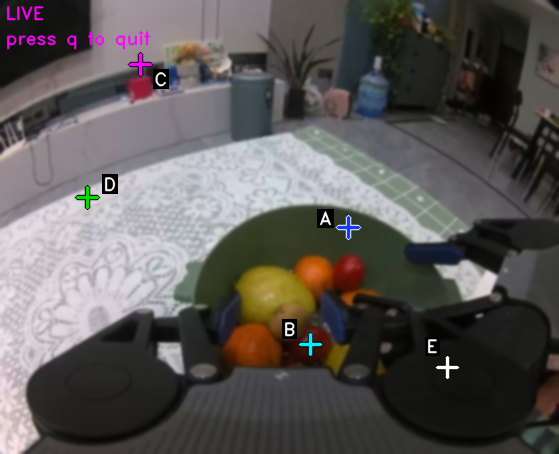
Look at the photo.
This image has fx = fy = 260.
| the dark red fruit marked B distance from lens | 17.6 centimetres |
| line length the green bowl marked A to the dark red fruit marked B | 12.2 centimetres |
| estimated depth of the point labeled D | 36.3 centimetres |
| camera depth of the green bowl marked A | 25.0 centimetres |
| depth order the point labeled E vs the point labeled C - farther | the point labeled C |
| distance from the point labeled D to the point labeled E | 50.3 centimetres |
